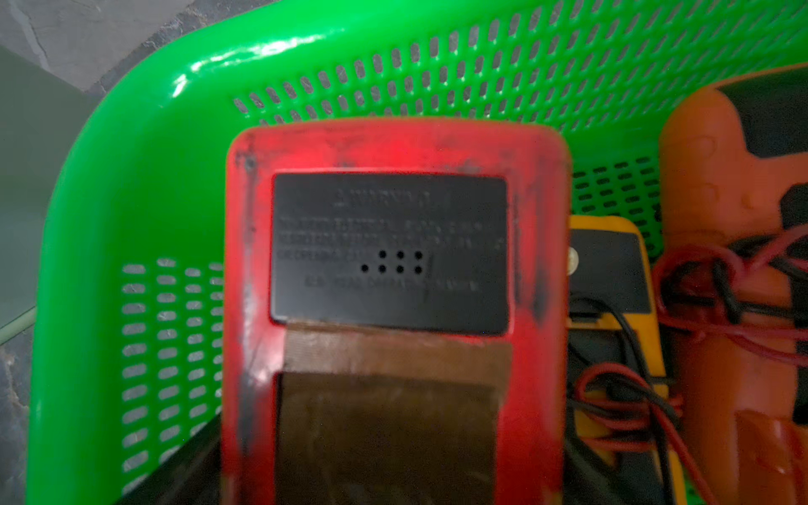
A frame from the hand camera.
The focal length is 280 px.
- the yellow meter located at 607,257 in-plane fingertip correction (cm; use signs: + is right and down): [10, -3]
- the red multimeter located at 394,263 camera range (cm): 6
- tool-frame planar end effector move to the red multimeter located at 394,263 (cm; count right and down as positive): [0, -6]
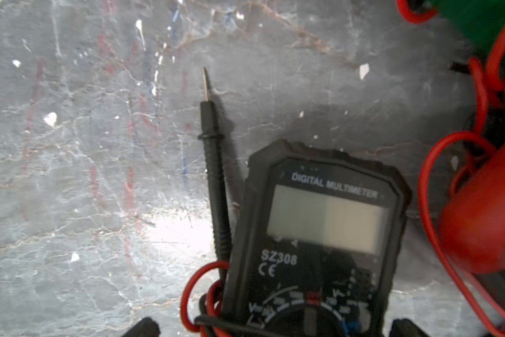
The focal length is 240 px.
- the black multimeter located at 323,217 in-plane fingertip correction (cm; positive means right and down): [1, -4]
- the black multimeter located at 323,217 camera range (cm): 8
